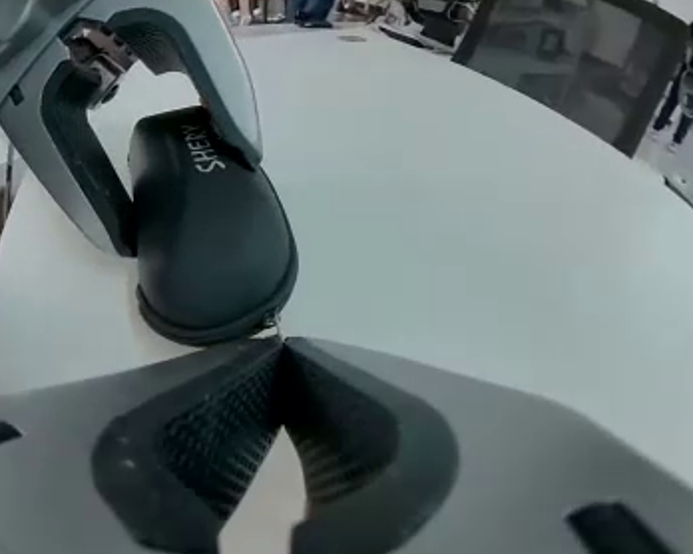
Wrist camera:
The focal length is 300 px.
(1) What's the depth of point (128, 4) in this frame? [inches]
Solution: 2.7 in
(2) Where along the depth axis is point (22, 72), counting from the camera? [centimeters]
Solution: 5.8 cm
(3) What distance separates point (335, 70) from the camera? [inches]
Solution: 13.8 in
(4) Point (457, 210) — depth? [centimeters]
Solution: 21.6 cm
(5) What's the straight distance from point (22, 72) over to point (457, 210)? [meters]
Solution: 0.266 m
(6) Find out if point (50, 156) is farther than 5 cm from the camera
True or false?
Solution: true
